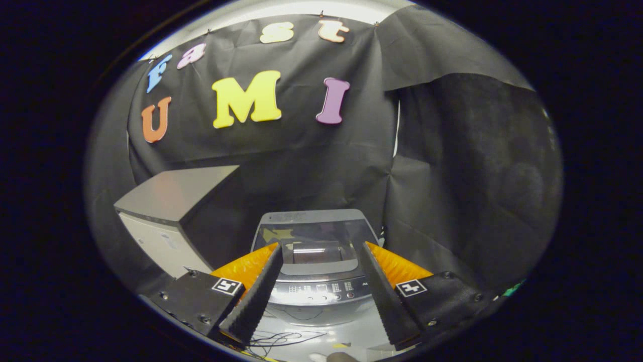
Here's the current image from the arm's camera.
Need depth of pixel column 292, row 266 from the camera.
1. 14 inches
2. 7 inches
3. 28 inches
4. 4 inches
1.
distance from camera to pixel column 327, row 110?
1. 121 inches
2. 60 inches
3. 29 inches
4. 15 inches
3.
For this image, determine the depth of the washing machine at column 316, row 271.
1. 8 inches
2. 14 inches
2.
